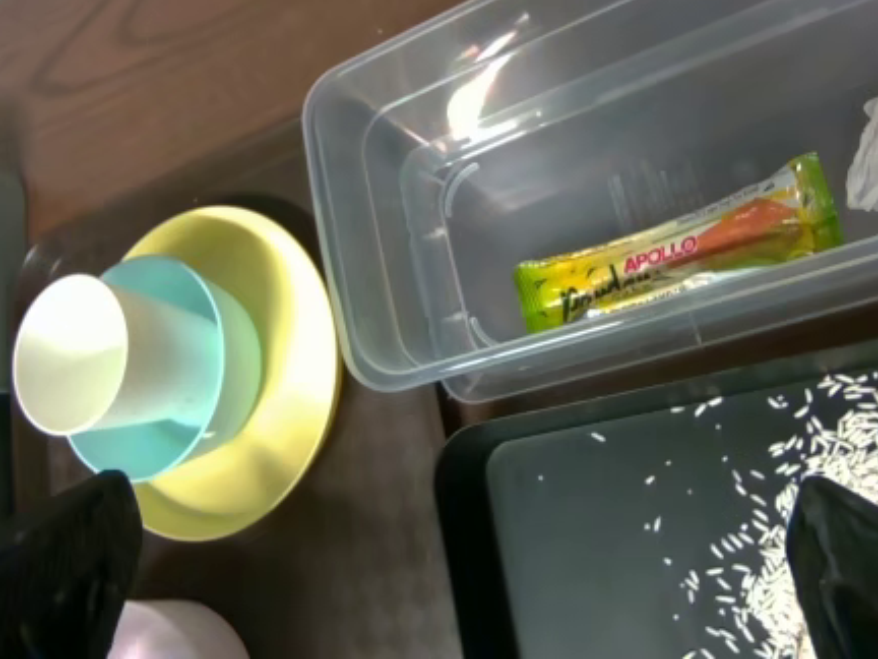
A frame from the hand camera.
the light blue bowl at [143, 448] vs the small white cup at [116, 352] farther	light blue bowl
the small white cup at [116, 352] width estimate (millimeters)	64
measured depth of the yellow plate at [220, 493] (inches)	15
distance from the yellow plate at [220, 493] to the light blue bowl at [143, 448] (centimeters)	5
